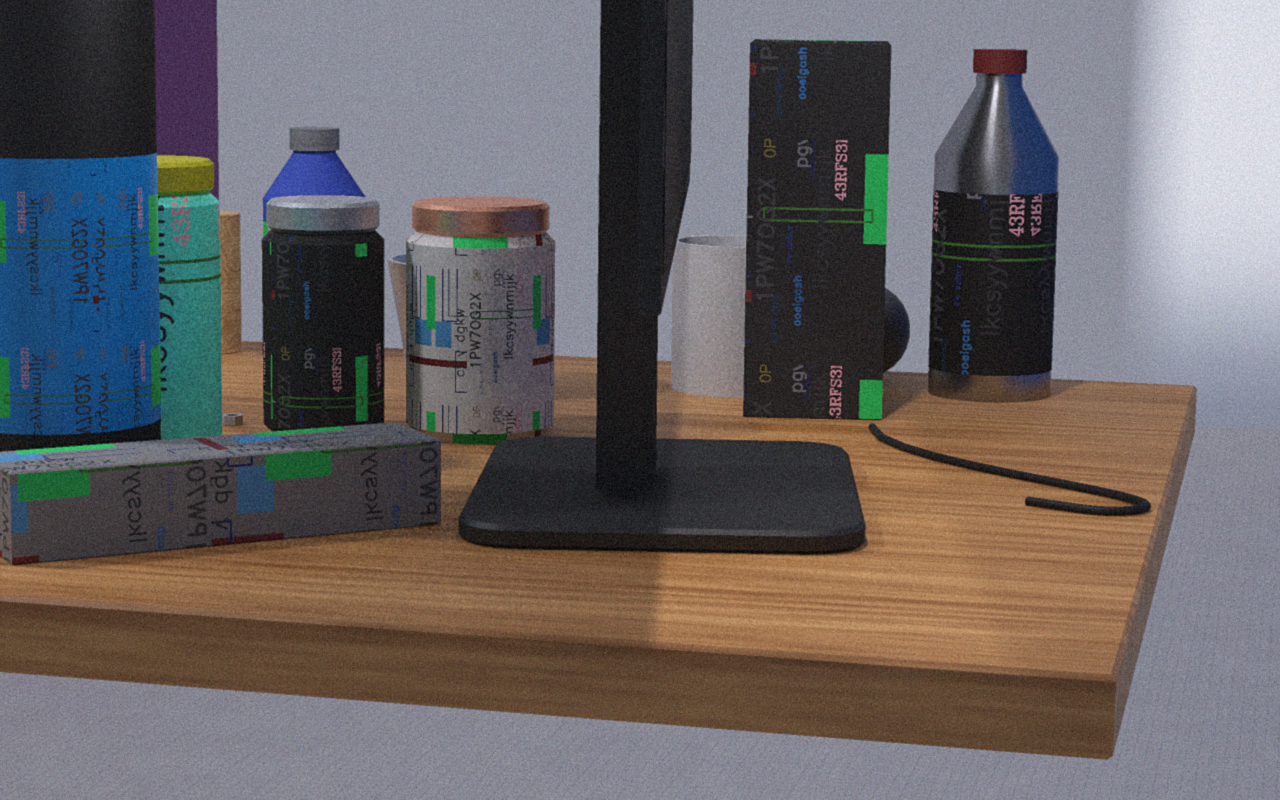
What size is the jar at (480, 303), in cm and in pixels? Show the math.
Actual size ~ 12.3 cm
Edges: (480, 196), (480, 443)
Apparent size = 443 - 196 = 247 px
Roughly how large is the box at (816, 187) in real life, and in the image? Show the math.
Actual size ~ 20.0 cm
Edges: (811, 418), (820, 40)
Apparent size = sqrt((820 - 811)**2 + (418 - 40)**2) = 378 px
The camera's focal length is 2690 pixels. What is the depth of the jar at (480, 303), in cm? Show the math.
Depth = focal length * actual size / apparent size = 2690 * 12.3 / 247 = 134.0 cm
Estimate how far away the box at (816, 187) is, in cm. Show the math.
Depth = focal length * actual size / apparent size = 2690 * 20.0 / 378 = 142.3 cm
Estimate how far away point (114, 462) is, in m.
1.08
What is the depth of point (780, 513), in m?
1.13
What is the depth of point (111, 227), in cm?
112.3
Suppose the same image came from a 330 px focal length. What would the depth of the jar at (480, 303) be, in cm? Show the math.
Depth = focal length * actual size / apparent size = 330 * 12.3 / 247 = 16.4 cm
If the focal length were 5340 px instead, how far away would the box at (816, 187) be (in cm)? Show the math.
Depth = focal length * actual size / apparent size = 5340 * 20.0 / 378 = 282.5 cm
